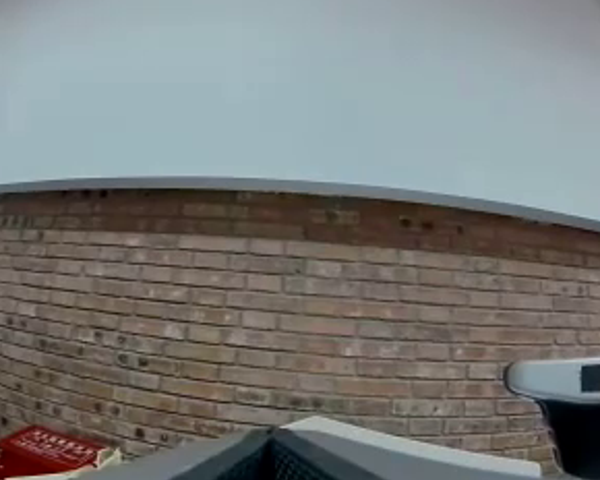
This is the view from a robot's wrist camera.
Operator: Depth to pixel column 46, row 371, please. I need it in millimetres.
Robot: approximately 844 mm
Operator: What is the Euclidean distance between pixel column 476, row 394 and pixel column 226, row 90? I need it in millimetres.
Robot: approximately 1285 mm
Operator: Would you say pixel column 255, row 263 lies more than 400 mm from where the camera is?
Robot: yes
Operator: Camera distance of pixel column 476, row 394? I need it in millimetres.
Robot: approximately 876 mm
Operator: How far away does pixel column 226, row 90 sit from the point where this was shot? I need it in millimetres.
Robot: approximately 983 mm
